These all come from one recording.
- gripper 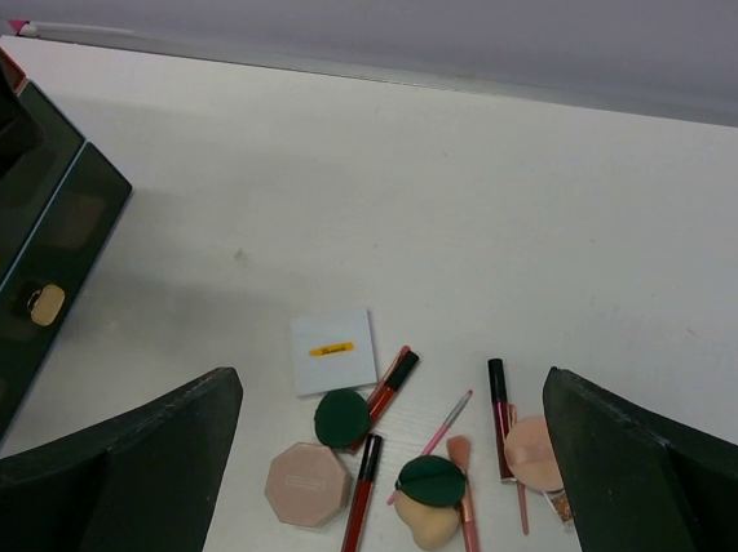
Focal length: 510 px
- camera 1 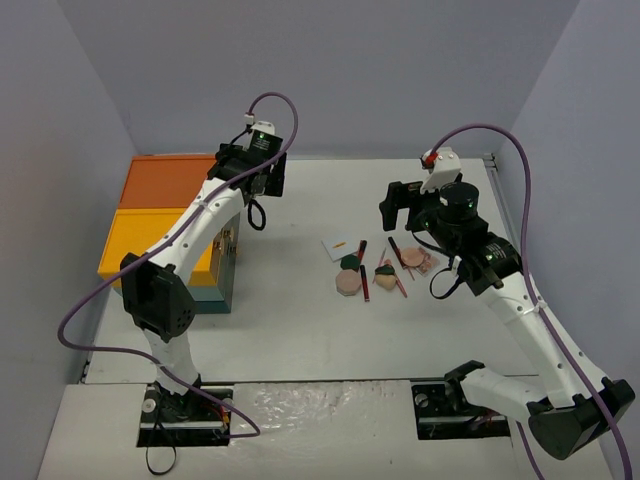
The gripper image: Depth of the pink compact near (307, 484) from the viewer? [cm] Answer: 40.5 centimetres or so.
